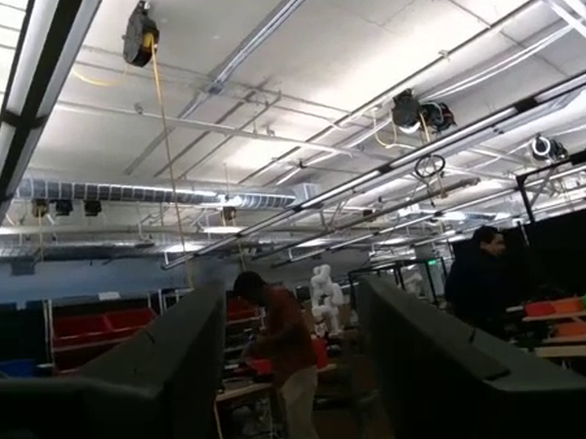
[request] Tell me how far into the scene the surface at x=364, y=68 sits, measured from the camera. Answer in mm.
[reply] It's roughly 3030 millimeters from the lens.
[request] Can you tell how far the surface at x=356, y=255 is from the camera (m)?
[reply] About 5.338 meters from the camera.
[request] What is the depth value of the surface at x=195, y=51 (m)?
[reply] About 2.462 meters from the camera.
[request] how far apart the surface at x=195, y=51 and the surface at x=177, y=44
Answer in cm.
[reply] Somewhere around 12.1 centimeters.
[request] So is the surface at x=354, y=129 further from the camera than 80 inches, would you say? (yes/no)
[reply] yes
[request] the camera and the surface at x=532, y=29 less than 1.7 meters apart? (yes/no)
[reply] no
